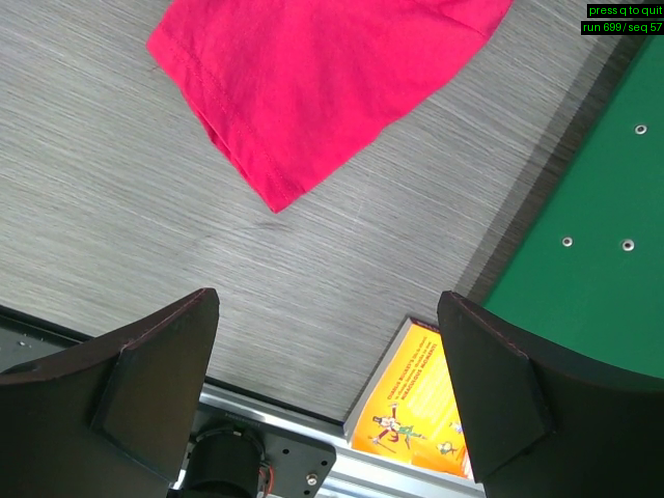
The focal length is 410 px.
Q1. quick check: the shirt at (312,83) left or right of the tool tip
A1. left

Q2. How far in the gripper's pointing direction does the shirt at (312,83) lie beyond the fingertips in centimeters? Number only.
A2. 18.9

